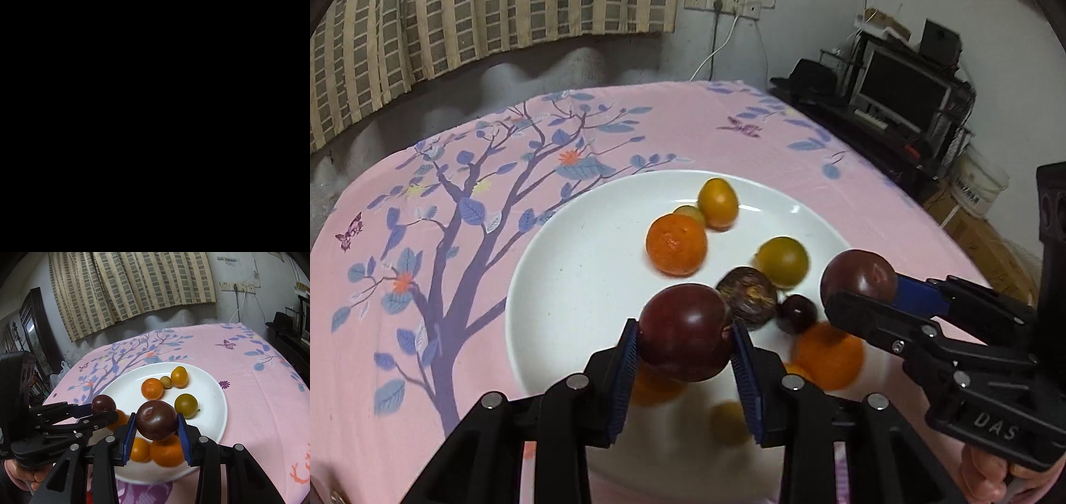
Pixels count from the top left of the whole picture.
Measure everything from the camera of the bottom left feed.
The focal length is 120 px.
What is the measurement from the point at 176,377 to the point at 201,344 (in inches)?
8.74

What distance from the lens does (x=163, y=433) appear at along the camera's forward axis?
100 millimetres

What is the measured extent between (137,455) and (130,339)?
57.0 centimetres

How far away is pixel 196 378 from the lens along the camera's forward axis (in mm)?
243

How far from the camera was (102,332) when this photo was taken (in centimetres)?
108.2

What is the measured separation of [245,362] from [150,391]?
247 mm

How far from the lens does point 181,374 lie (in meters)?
0.239

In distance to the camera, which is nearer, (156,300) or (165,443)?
(165,443)

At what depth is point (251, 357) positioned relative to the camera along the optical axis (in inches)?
9.97

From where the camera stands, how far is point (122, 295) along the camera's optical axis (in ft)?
2.403

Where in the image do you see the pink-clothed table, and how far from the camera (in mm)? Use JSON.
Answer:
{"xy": [257, 393], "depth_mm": 174}

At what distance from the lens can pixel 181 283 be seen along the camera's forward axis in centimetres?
61.8

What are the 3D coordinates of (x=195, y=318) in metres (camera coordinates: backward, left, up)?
(-0.888, -0.326, 0.494)

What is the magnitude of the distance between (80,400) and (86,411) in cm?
20.8

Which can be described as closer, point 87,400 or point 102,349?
point 87,400

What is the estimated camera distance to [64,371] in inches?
42.60

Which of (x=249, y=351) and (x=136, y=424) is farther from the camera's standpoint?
(x=249, y=351)

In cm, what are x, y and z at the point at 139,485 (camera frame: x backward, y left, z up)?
(-12.3, 2.4, -15.0)
